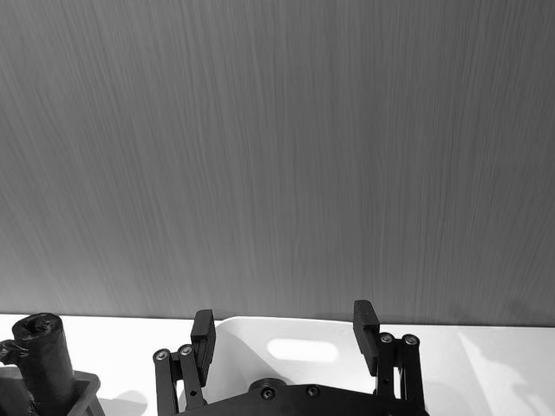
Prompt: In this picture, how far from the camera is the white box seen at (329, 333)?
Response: 357 millimeters

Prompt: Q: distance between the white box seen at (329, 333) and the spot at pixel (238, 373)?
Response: 122 millimeters

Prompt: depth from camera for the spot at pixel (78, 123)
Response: 418 millimeters

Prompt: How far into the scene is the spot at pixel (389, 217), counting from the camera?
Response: 419 millimeters

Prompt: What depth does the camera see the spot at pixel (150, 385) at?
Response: 447 millimeters

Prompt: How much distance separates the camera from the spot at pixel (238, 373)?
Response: 392 millimeters

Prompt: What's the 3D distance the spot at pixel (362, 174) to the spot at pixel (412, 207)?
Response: 74 millimeters

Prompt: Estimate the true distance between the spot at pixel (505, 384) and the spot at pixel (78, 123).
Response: 606 millimeters

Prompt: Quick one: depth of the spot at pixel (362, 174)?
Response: 398 millimeters

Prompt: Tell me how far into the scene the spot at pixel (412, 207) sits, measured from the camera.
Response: 407 millimeters

